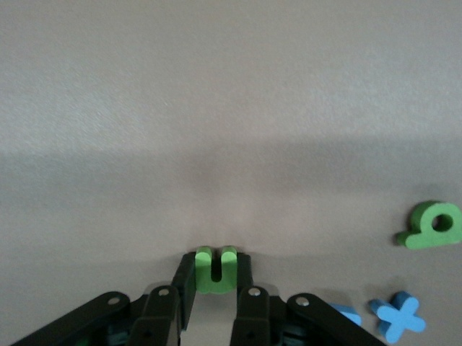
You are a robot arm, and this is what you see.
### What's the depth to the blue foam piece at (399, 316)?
About 15.7cm.

